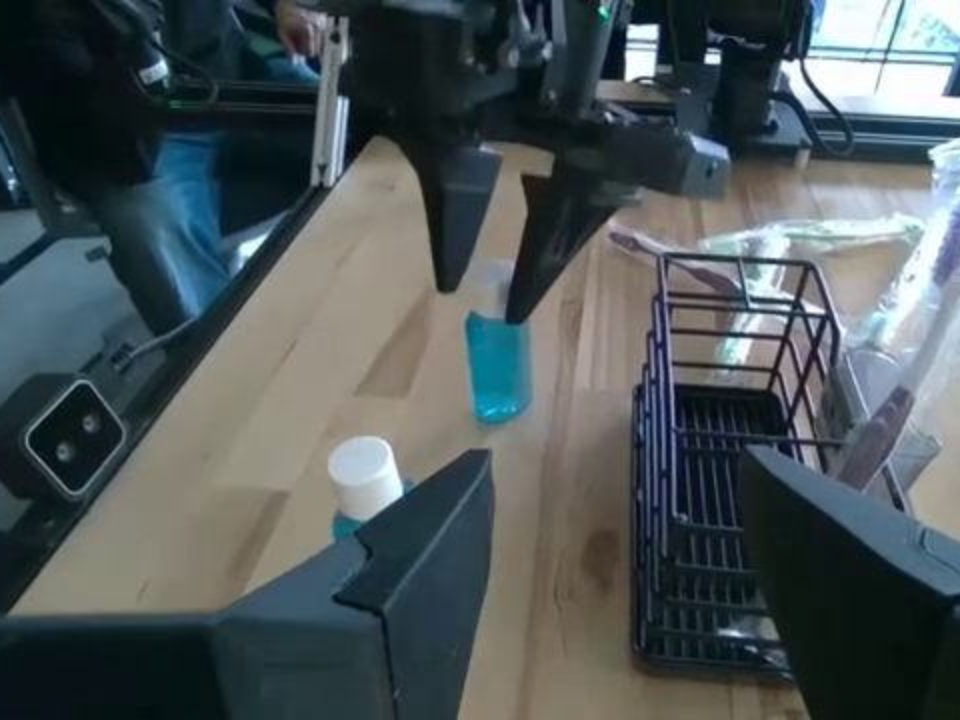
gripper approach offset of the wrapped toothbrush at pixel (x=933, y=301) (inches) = 2.8
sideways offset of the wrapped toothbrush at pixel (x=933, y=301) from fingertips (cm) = right 8.8
